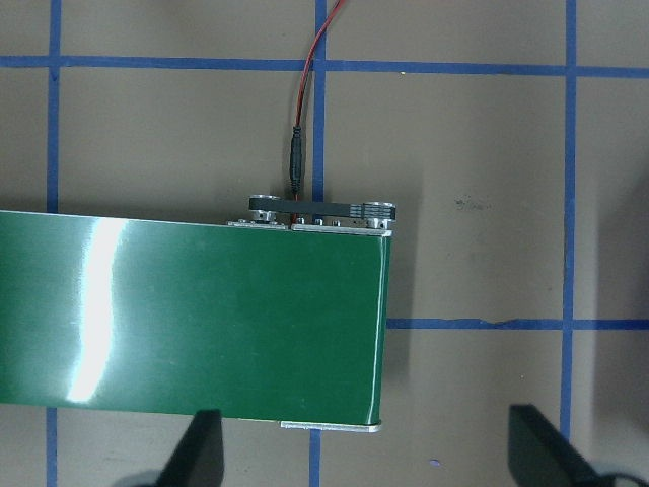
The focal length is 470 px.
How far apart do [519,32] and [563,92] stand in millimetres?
70

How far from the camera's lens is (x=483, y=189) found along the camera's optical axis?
0.44 meters

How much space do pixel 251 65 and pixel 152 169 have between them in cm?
13.3

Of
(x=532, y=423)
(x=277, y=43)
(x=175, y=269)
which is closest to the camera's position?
(x=532, y=423)

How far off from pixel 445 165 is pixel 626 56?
202 millimetres

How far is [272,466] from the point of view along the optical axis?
442 mm

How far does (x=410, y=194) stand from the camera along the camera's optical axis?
0.44 m

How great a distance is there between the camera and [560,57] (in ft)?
1.45

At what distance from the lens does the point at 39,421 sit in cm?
43.4

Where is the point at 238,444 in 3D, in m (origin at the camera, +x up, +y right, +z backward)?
(-0.190, -0.085, -0.440)

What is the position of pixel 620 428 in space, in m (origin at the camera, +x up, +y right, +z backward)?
(-0.180, 0.282, -0.452)

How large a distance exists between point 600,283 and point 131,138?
1.515ft

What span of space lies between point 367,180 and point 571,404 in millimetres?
291

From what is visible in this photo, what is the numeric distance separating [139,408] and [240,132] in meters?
0.25

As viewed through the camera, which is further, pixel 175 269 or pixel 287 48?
pixel 287 48

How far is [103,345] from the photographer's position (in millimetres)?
371

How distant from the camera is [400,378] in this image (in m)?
0.44

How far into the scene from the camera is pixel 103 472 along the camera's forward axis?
0.44 m

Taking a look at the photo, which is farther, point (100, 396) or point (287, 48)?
point (287, 48)

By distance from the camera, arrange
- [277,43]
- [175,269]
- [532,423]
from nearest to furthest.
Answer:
[532,423] → [175,269] → [277,43]

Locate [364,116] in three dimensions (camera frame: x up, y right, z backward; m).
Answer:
(0.118, 0.033, -0.437)

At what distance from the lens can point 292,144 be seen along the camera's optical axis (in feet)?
1.40

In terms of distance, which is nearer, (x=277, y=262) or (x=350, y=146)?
(x=277, y=262)
